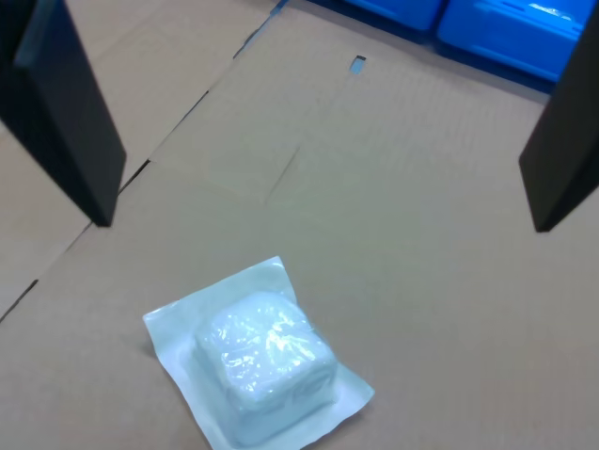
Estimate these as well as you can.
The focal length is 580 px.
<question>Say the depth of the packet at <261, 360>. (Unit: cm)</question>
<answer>22.9 centimetres.</answer>
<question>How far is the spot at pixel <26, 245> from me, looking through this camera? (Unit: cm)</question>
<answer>28.1 centimetres.</answer>
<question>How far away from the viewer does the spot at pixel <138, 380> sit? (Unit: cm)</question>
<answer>24.8 centimetres.</answer>
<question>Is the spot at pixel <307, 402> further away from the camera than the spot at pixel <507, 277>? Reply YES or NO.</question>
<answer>NO.</answer>
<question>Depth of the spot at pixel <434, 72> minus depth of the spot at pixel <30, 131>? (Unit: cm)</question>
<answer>39.1 centimetres.</answer>
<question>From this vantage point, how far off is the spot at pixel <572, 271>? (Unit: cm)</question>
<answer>35.3 centimetres.</answer>
